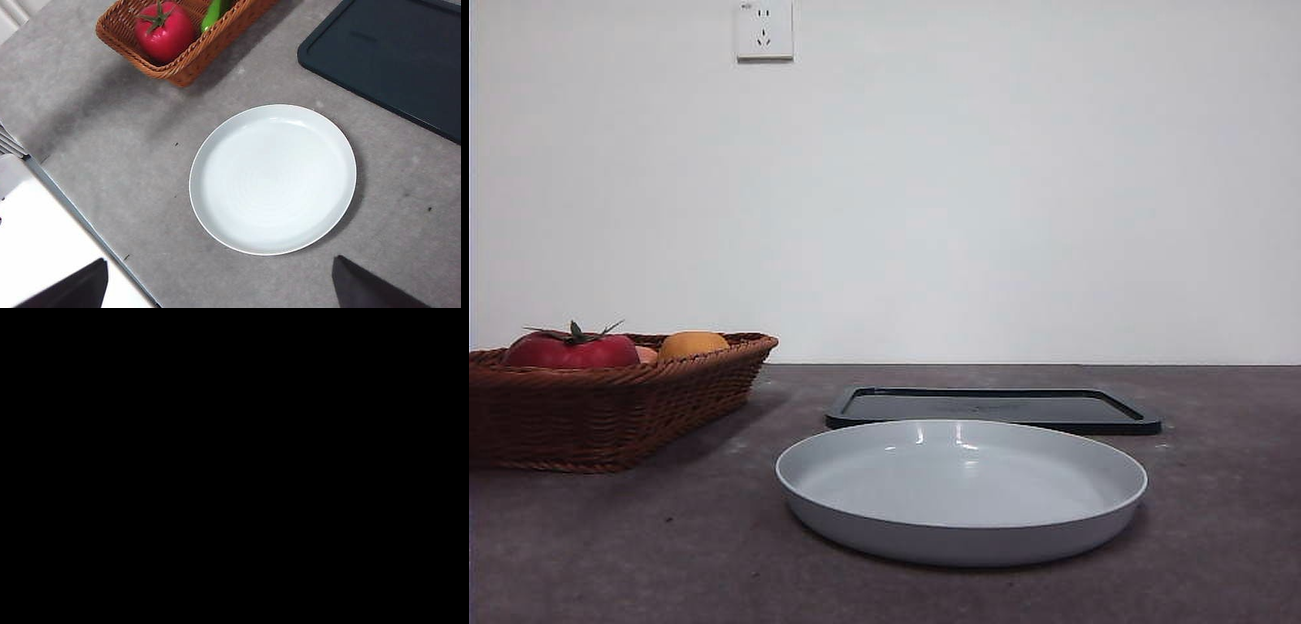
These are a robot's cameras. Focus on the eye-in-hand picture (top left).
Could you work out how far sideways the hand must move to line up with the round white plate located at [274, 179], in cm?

Right: 6.1 cm.

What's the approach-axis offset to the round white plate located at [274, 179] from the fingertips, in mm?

~267 mm.

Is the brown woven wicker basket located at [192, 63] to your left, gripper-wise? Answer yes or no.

Yes.

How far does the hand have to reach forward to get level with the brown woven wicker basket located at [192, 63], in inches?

~15.4 in.

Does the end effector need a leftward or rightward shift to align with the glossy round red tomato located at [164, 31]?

Left.

